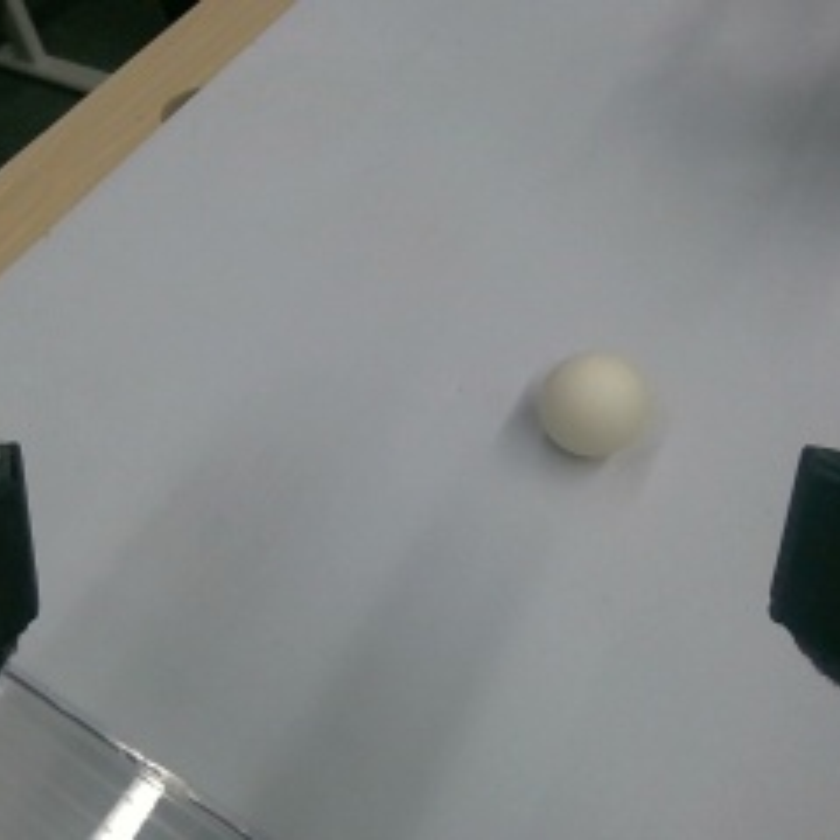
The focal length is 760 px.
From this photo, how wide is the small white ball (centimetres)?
3.8

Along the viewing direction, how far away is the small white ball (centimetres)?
27.7

